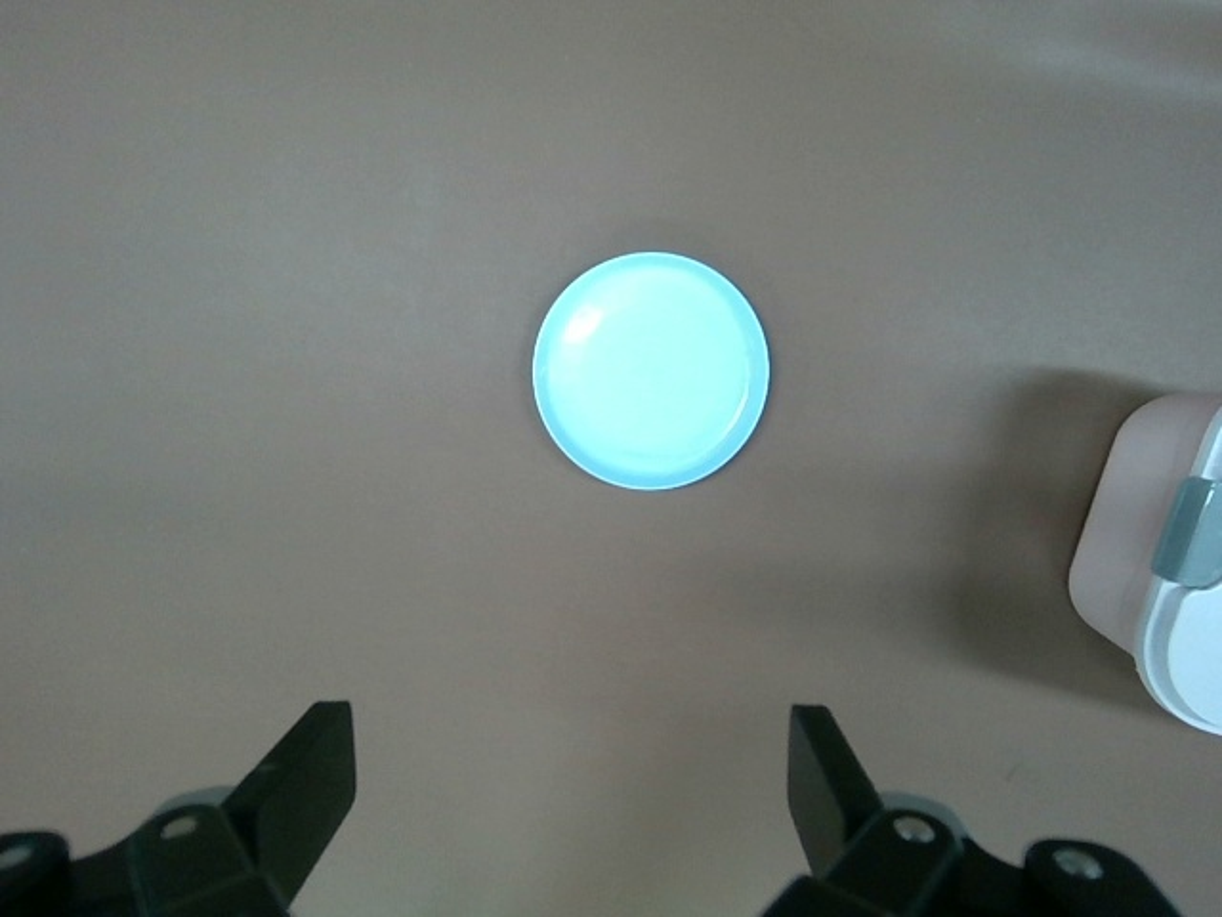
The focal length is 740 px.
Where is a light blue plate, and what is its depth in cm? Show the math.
Location: (652, 352)
Edge pixels: (651, 253), (651, 490)
Apparent span = 490 − 253 = 237 px
True span ≈ 18.7 cm
Distance from the camera = focal length × true span / apparent span = 740 × 18.7 / 237 = 58.4 cm
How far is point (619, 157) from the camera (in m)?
0.582
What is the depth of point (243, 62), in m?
0.587
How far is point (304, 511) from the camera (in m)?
0.629
